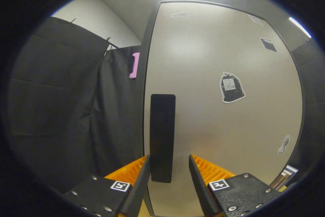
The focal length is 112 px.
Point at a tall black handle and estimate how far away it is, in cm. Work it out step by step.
Position in the image: (162, 136)
Endpoints: (149, 138), (174, 139)
Size in the image = sqrt((174 - 149)**2 + (139 - 138)**2) = 25 px
Actual size ~ 3.0 cm
Depth = focal length * actual size / size in the image = 112 * 3.0 / 25 = 13.4 cm
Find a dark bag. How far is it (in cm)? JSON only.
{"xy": [232, 87], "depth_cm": 15.1}
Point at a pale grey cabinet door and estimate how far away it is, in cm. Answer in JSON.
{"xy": [224, 117], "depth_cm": 15.0}
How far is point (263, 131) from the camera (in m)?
0.14
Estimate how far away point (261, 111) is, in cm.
14.2
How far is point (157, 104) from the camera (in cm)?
13.1
